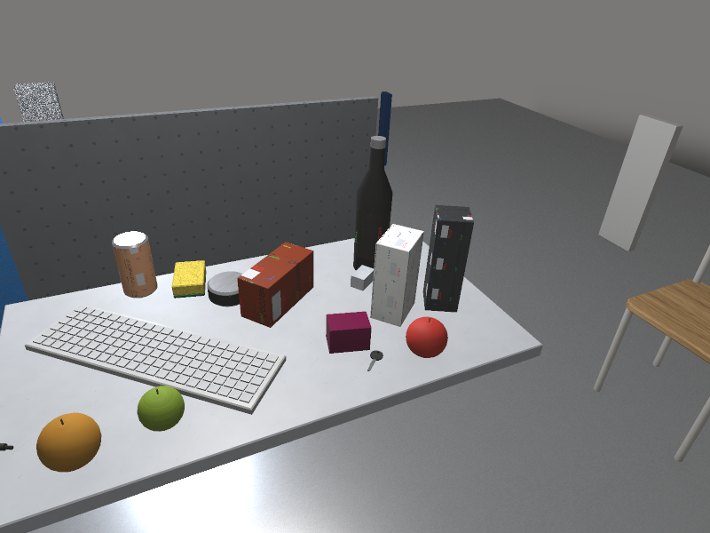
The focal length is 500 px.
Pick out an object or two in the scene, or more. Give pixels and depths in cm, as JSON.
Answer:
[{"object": "bottle", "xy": [372, 206], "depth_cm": 103.7}, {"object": "can", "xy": [224, 289], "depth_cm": 99.7}, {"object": "box", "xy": [396, 274], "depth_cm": 91.9}]

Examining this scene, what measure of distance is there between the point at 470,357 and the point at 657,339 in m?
2.01

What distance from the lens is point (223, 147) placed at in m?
1.25

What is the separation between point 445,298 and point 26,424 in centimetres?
73.9

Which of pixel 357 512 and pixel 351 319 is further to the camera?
pixel 357 512

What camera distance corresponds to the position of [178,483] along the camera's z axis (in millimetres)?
1692

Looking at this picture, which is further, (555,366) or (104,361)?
(555,366)

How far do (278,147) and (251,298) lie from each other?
521 millimetres

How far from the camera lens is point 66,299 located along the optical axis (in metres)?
1.00

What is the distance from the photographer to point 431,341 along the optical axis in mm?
863

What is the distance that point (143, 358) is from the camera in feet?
2.78

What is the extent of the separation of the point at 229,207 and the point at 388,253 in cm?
59.7

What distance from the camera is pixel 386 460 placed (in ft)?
5.92

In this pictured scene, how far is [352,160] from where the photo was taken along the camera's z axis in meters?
1.42

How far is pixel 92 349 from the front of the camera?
0.86m

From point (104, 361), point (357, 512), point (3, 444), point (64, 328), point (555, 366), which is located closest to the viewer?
point (3, 444)

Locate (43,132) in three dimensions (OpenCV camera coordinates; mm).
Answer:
(-660, -283, 1065)

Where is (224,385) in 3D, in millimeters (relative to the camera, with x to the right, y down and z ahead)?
(-209, 192, 805)
